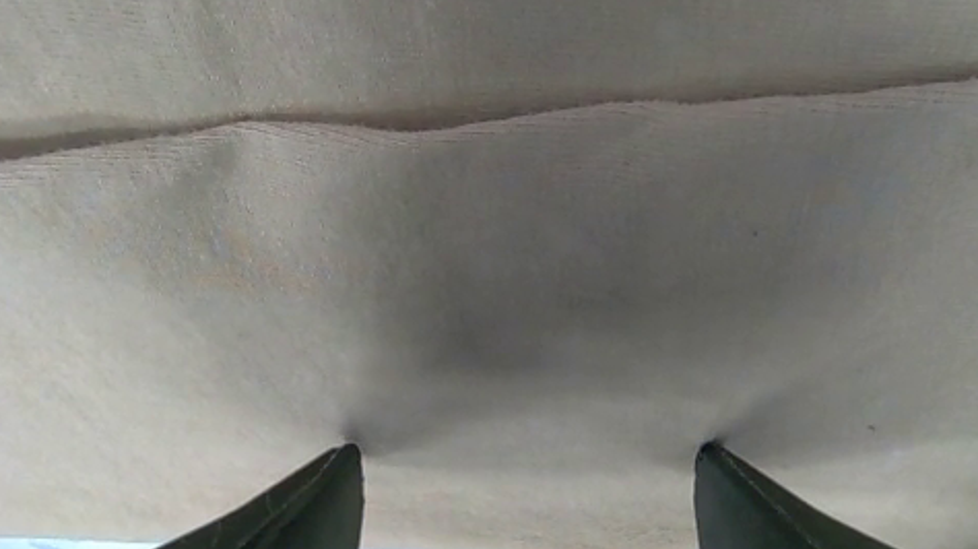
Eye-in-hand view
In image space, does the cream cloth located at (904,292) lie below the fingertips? No.
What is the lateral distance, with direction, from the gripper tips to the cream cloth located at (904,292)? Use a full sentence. The left/right gap between the gripper fingers and the cream cloth located at (904,292) measures 0.052 m to the right.
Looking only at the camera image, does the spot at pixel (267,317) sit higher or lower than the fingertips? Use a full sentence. In the camera image, the spot at pixel (267,317) appears higher than the fingertips.
